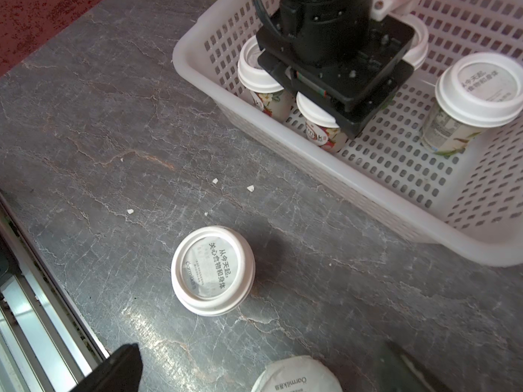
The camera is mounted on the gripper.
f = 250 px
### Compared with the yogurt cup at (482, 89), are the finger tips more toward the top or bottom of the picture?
Bottom

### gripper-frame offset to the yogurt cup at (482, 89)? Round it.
Right 22 cm, then up 8 cm, then forward 20 cm

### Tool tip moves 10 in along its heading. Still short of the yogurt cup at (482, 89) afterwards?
No

